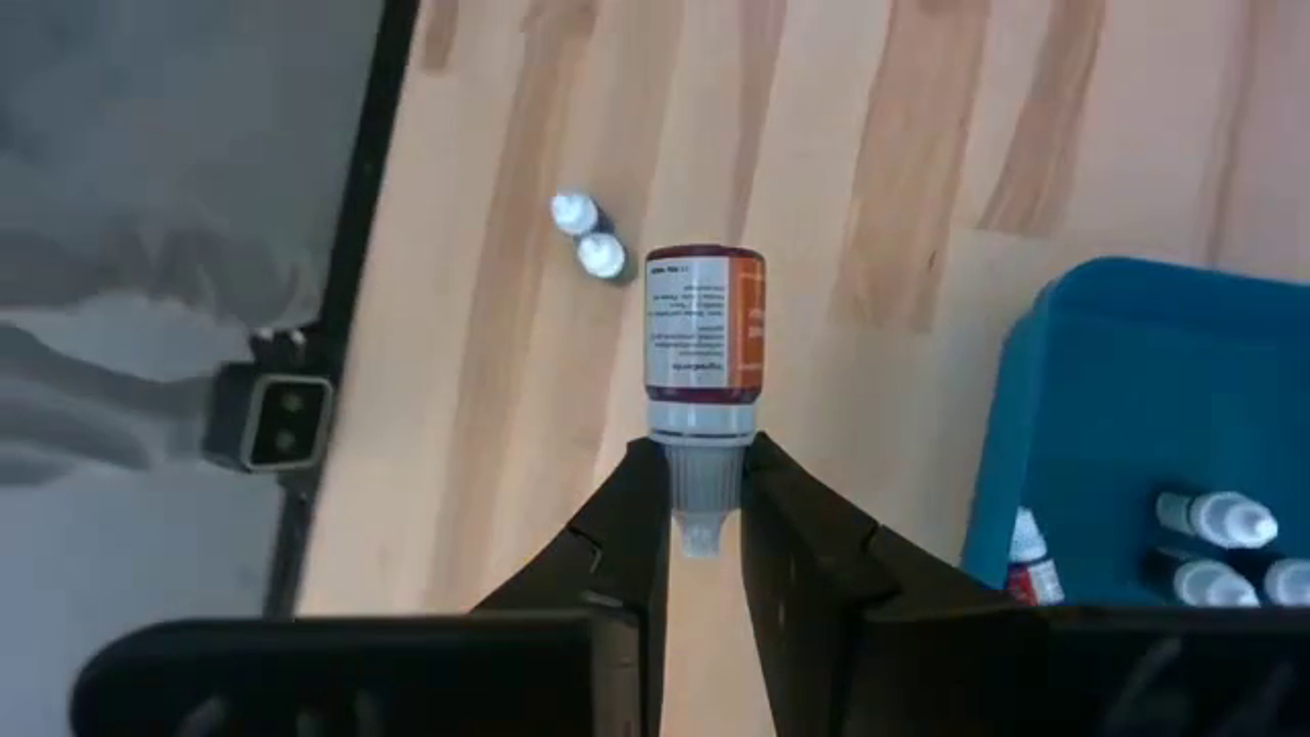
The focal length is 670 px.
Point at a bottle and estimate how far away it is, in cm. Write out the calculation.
Position in the image: (703, 277)
Endpoints: (705, 246), (705, 555)
Apparent size = 555 - 246 = 309 px
True size ≈ 4.8 cm
Depth = focal length * true size / apparent size = 670 * 4.8 / 309 = 10.4 cm
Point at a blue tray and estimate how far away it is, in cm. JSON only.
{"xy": [1153, 385], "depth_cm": 26.3}
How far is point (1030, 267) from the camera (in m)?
0.276
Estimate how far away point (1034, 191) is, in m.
0.277
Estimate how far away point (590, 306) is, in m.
0.315
